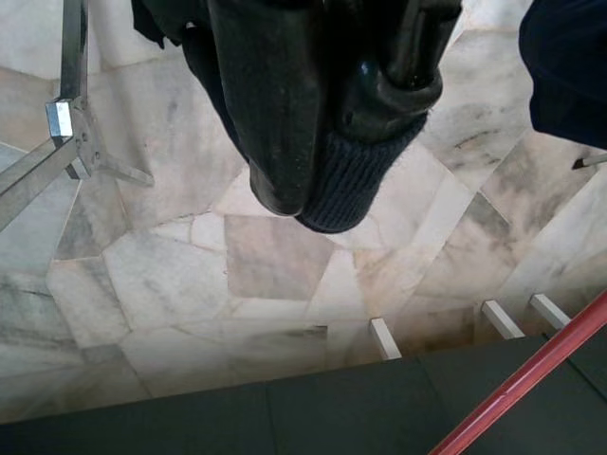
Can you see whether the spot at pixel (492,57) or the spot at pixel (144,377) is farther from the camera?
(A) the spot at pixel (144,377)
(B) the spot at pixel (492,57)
A
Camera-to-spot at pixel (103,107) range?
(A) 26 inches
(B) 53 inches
A
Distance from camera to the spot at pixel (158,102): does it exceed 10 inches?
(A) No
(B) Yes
B
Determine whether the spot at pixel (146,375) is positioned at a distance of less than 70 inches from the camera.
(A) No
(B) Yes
B
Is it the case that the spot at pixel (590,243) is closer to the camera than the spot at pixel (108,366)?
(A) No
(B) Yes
A
